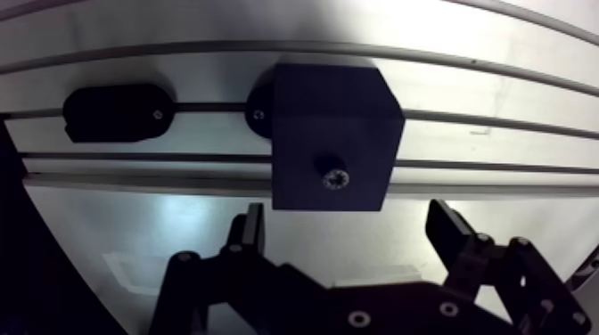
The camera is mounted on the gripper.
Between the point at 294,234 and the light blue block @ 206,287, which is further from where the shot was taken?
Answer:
I can't answer that: there isn't a light blue block in the photo.
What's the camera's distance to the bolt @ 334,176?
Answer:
Around 20.2 centimeters.
